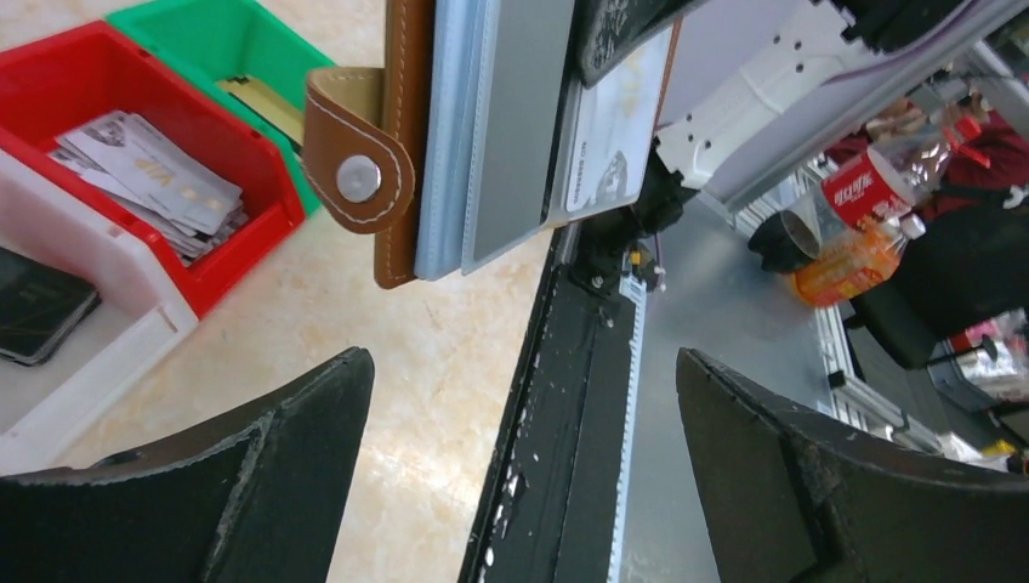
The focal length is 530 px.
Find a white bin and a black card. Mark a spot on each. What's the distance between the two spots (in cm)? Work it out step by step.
White bin: at (97, 363), depth ≈ 29.1 cm
Black card: at (30, 304), depth ≈ 29.9 cm
Offset across the image ≈ 5.6 cm
Depth offset = 29.9 - 29.1 = 0.8 cm
Distance = √(offset across the image² + depth offset²) = √(5.6² + 0.8²) = 5.7 cm
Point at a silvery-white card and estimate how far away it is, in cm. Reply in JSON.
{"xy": [613, 135], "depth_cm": 20.9}
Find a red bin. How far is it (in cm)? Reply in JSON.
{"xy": [243, 255], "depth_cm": 37.3}
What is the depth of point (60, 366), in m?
0.31
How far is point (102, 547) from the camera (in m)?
0.06
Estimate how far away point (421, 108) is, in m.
0.13
